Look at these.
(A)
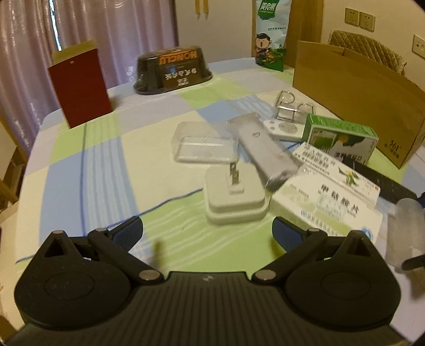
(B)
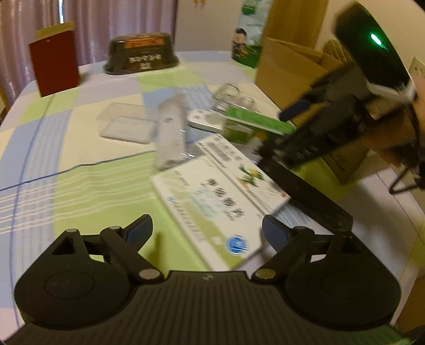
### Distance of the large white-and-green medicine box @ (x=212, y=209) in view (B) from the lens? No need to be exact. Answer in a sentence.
The large white-and-green medicine box @ (x=212, y=209) in view (B) lies at roughly 179 millimetres from the camera.

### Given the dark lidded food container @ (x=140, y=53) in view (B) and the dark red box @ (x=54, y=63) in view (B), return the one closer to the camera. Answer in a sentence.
Out of the dark lidded food container @ (x=140, y=53) in view (B) and the dark red box @ (x=54, y=63) in view (B), closest to the camera is the dark red box.

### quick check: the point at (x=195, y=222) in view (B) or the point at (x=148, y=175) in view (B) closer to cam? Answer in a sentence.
Of the point at (x=195, y=222) in view (B) and the point at (x=148, y=175) in view (B), the one in front from the camera's view is the point at (x=195, y=222) in view (B).

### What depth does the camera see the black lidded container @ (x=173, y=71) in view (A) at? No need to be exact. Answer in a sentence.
The image puts the black lidded container @ (x=173, y=71) in view (A) at a depth of 415 millimetres.

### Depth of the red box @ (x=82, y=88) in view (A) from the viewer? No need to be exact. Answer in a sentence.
Along the camera's viewing axis, the red box @ (x=82, y=88) in view (A) is 309 millimetres out.

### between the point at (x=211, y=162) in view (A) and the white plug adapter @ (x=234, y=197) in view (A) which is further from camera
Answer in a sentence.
When the point at (x=211, y=162) in view (A) and the white plug adapter @ (x=234, y=197) in view (A) are compared by camera distance, the farther is the point at (x=211, y=162) in view (A).

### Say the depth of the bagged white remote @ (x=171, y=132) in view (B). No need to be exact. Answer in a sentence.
The range from the camera to the bagged white remote @ (x=171, y=132) in view (B) is 262 millimetres.

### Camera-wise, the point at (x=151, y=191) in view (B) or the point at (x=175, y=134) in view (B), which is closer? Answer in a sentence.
Looking at the point at (x=151, y=191) in view (B) and the point at (x=175, y=134) in view (B), the camera sits closer to the point at (x=151, y=191) in view (B).

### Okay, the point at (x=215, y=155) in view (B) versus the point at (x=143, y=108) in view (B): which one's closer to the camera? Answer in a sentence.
Depth-wise, of the point at (x=215, y=155) in view (B) and the point at (x=143, y=108) in view (B), the nearer is the point at (x=215, y=155) in view (B).

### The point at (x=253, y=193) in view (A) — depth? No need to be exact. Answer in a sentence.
The camera depth at the point at (x=253, y=193) in view (A) is 185 millimetres.

